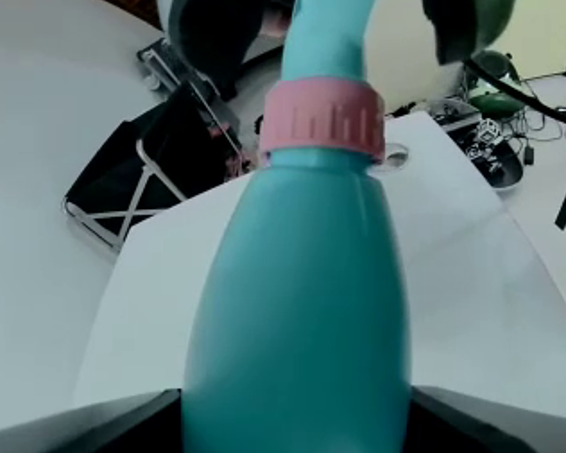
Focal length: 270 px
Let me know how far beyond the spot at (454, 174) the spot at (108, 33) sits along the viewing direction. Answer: Subtracting the depth of the spot at (454, 174) from that of the spot at (108, 33) gives 1295 millimeters.
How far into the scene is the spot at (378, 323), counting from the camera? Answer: The distance from the camera to the spot at (378, 323) is 59 millimeters.
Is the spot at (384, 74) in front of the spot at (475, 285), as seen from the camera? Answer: No
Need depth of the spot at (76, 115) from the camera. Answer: Measured from the camera, the spot at (76, 115) is 1204 millimeters away.
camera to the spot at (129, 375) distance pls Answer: The z-distance from the camera to the spot at (129, 375) is 304 millimeters.
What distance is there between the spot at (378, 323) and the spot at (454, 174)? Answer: The 3D distance between the spot at (378, 323) and the spot at (454, 174) comes to 298 millimeters.
